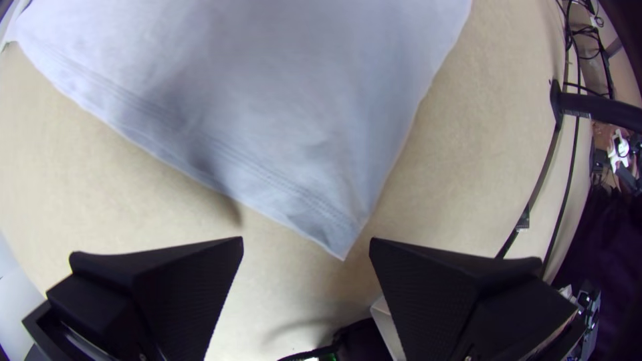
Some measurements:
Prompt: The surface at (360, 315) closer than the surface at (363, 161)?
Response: no

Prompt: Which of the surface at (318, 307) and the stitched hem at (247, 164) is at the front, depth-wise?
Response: the stitched hem at (247, 164)

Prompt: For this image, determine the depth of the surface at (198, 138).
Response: approximately 4.2 in

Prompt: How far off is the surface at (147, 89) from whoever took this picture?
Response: approximately 3.8 in

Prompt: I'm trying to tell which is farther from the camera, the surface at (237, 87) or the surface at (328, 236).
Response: the surface at (328, 236)

